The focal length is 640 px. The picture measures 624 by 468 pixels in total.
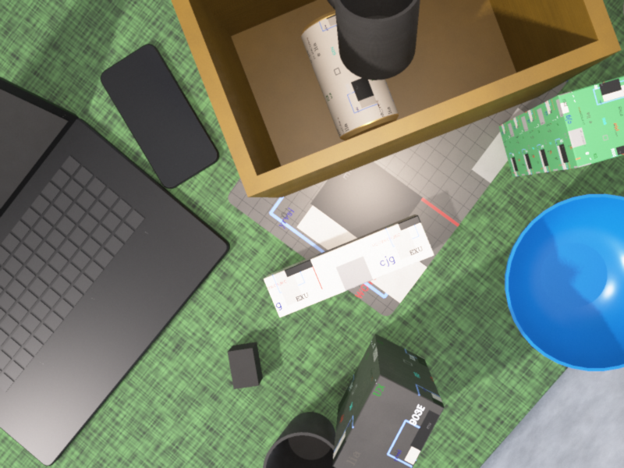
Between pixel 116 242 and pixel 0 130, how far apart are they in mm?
166

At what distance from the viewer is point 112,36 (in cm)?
72.0

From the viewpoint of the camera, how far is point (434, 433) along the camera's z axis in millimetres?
718

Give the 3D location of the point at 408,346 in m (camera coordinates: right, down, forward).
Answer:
(0.108, 0.127, 0.715)

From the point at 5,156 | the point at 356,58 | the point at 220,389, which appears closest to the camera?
the point at 356,58

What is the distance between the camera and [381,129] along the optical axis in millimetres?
486

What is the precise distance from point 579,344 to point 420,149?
0.876 ft

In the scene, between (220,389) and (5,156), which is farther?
(220,389)

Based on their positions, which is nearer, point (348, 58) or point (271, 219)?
point (348, 58)

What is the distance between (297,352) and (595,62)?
42.6 cm

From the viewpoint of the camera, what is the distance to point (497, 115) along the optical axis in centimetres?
69.3

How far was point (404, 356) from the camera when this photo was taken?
0.670 metres

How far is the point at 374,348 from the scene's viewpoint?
2.166 ft

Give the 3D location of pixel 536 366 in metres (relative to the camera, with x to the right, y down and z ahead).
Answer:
(0.249, 0.147, 0.706)

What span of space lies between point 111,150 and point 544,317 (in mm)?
513

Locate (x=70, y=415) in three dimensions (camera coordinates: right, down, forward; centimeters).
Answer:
(-27.9, 21.0, 73.6)

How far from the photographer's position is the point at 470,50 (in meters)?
0.689

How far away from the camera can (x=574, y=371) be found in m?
1.146

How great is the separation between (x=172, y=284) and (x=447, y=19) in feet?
1.379

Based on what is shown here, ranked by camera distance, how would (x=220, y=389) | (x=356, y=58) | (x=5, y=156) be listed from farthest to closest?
(x=220, y=389) → (x=5, y=156) → (x=356, y=58)

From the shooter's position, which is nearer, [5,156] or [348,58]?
[348,58]

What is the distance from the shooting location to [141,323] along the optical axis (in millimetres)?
723

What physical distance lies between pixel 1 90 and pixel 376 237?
0.400 m
